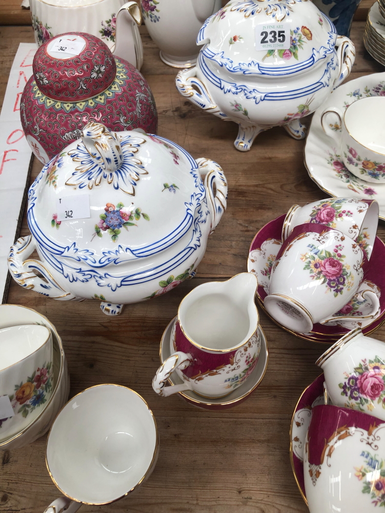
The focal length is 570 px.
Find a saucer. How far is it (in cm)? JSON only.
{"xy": [302, 427], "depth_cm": 45.3}
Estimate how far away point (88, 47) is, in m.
0.516
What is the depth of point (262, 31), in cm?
55.6
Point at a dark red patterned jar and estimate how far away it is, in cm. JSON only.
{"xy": [81, 94], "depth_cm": 52.4}
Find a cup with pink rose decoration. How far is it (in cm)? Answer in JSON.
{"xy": [316, 278], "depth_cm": 46.6}
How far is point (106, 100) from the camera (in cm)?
53.3
